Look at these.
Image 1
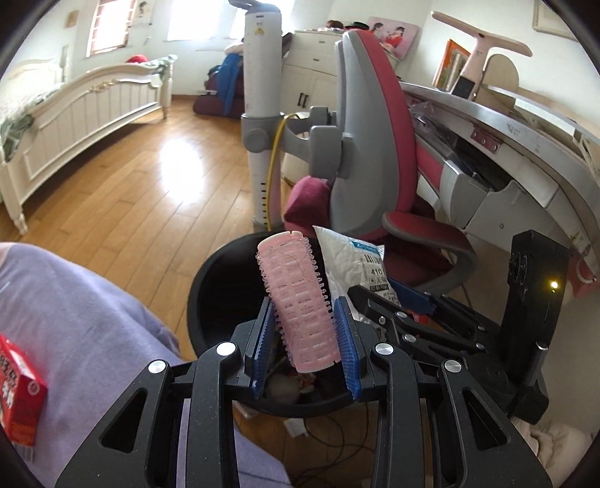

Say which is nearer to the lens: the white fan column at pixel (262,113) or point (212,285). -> point (212,285)
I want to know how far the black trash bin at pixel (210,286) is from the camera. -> 29 centimetres
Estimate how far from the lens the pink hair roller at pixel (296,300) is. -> 11 centimetres
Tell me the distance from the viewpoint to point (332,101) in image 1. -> 162 centimetres
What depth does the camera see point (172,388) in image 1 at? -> 6 centimetres
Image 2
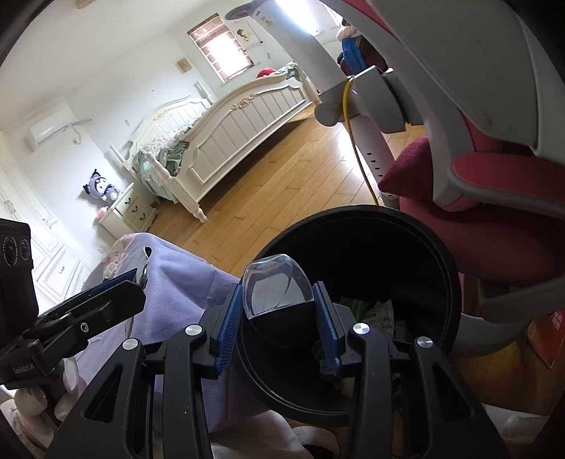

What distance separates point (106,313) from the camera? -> 8 centimetres
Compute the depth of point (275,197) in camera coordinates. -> 133 centimetres
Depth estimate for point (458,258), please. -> 21 centimetres
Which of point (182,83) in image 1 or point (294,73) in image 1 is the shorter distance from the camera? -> point (294,73) in image 1
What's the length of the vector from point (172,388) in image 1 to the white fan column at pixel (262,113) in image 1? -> 46 centimetres
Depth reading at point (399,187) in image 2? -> 30 centimetres
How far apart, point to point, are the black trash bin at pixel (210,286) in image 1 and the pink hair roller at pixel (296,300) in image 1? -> 22 centimetres
